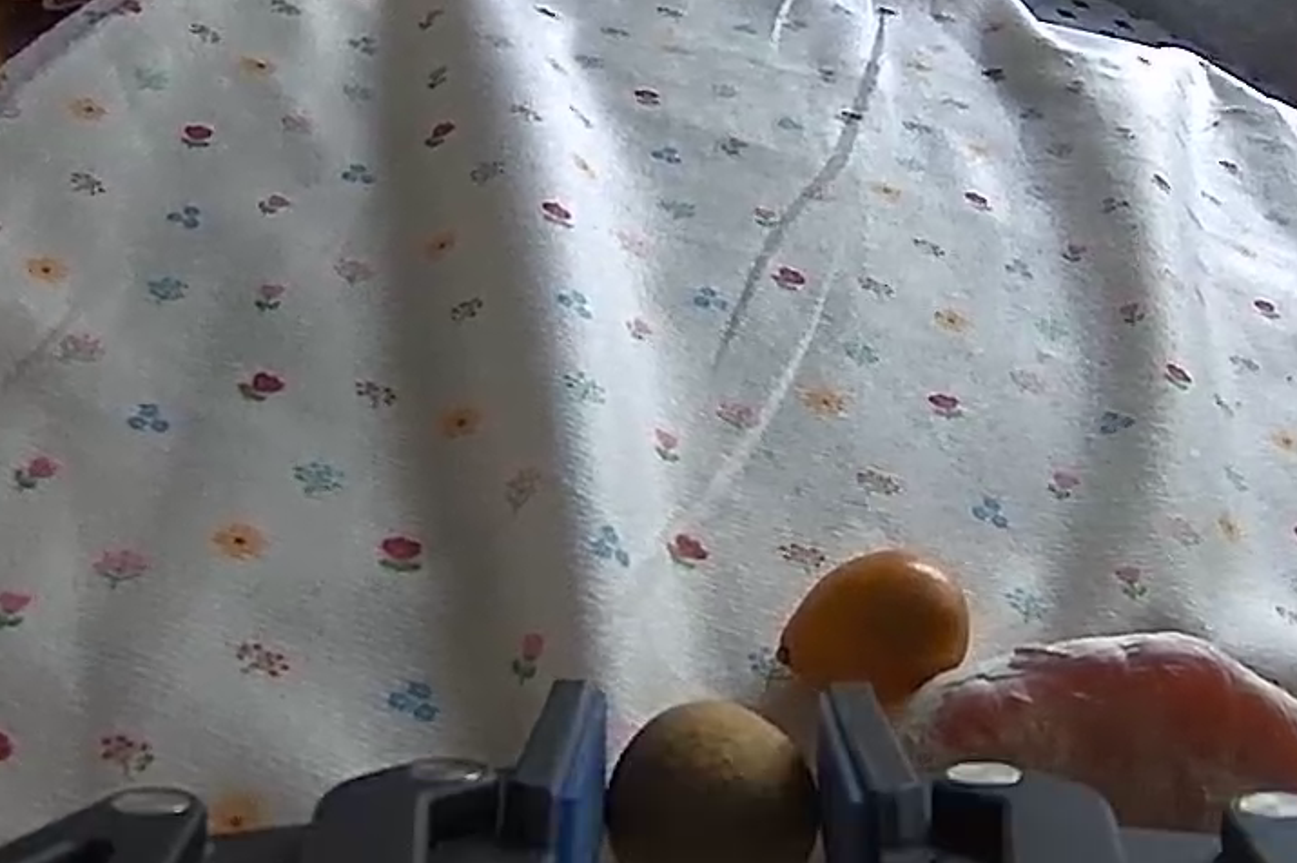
1. The small orange at (889,620) width (cm)?
2.8
2. What's nearer the camera in this picture, the small brown round fruit at (708,809) or the small orange at (889,620)?
small brown round fruit
